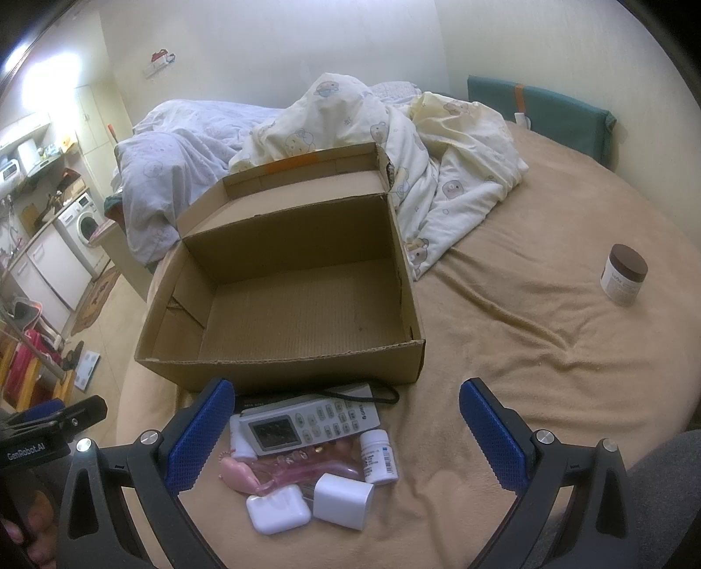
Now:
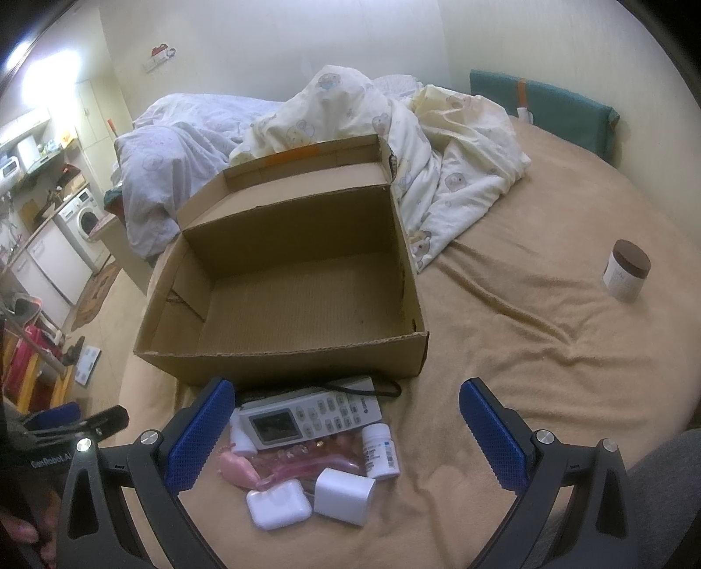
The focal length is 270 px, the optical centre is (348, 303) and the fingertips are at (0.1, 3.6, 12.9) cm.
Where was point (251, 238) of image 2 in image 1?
[251, 246]
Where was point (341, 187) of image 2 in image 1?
[339, 196]
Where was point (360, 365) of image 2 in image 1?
[358, 372]
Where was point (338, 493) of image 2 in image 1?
[337, 498]
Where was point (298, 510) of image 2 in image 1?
[297, 514]
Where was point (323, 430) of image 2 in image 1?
[322, 436]
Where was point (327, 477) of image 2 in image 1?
[325, 482]
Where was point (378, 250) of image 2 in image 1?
[377, 257]
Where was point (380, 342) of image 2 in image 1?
[377, 349]
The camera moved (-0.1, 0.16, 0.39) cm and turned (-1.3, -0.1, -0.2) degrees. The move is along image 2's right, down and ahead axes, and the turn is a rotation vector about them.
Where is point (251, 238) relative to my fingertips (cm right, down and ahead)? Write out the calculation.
In image 1: (251, 246)
Lens distortion: small
Without the rotation = (251, 246) rotated by (1.3, 0.1, 0.2) degrees = (251, 239)
Disparity in y = 239 − 238 = 1 px, too small to triangulate
Depth by eye ≈ 32.8 cm
Right of the camera ≈ -12.6 cm
Down from the camera ≈ -8.4 cm
Offset = (right, down, depth) − fingertips = (-12.6, -8.4, 32.8) − (0.1, 3.6, 12.9) = (-12.7, -12.0, 19.9) cm
Between the fingers? no
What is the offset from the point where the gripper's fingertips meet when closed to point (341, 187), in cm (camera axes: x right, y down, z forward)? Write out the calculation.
In image 1: (339, 196)
Lens distortion: small
Without the rotation = (339, 196) rotated by (1.3, 0.1, 0.2) degrees = (340, 189)
Disparity in y = 189 − 187 = 2 px, too small to triangulate
Depth by eye ≈ 28.5 cm
Right of the camera ≈ -0.8 cm
Down from the camera ≈ -13.1 cm
Offset = (right, down, depth) − fingertips = (-0.8, -13.1, 28.5) − (0.1, 3.6, 12.9) = (-0.9, -16.7, 15.6) cm
Between the fingers? no
